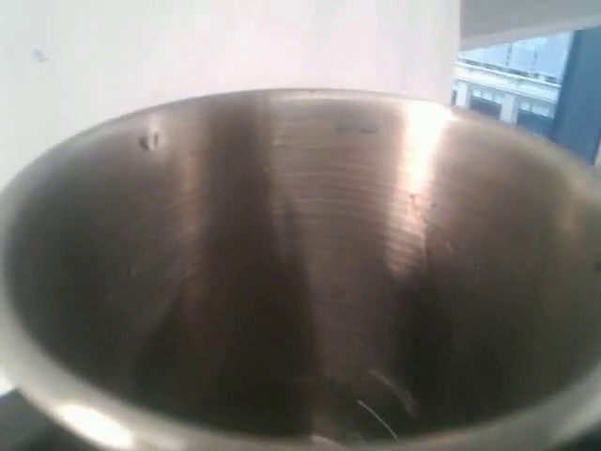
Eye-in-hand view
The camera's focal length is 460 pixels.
> Which is more close to camera, the surface at (173, 94) or the surface at (344, 80)?
the surface at (173, 94)
> How far apart are the surface at (122, 18) and the surface at (568, 116) in real space, point to point?
roughly 2277 mm
> Now determine: the surface at (414, 86) or the surface at (220, 82), which is farther from the camera?
the surface at (414, 86)
> Give me the range from the camera to the surface at (122, 18).
roughly 421 mm
> Work out how far the surface at (287, 39) is from the camera's viewpoint.
roughly 544 mm
> Estimate depth: the surface at (568, 116).
roughly 2185 mm
> Distance from the surface at (287, 39) to the surface at (220, 82)?
roughly 100 mm
> Find the distance between the surface at (173, 94) and the surface at (414, 86).
roughly 398 mm
